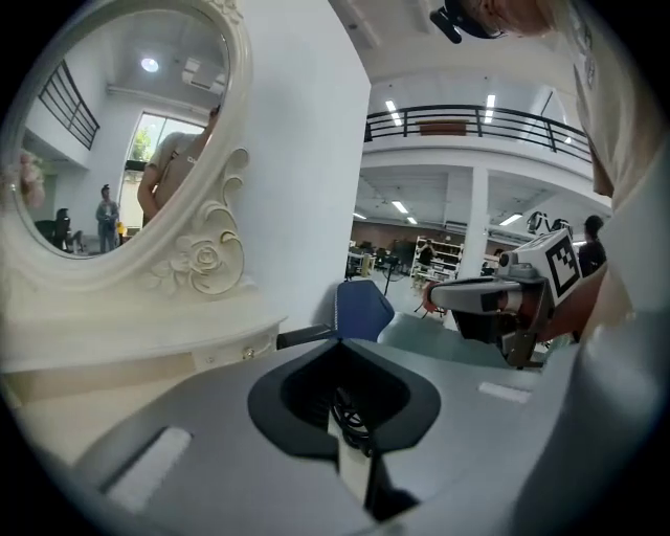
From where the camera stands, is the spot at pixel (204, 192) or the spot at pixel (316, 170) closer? spot at pixel (204, 192)
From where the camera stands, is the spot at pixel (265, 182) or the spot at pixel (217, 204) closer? spot at pixel (217, 204)
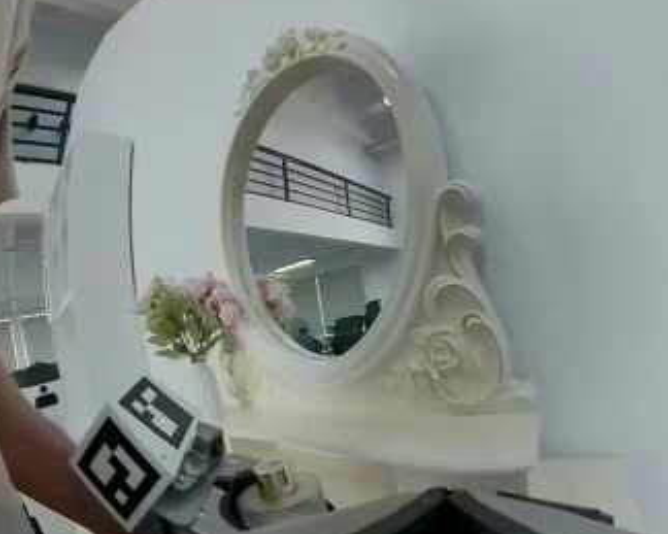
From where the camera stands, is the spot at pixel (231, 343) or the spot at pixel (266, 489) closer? spot at pixel (266, 489)
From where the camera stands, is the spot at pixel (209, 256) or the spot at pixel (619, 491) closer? spot at pixel (619, 491)
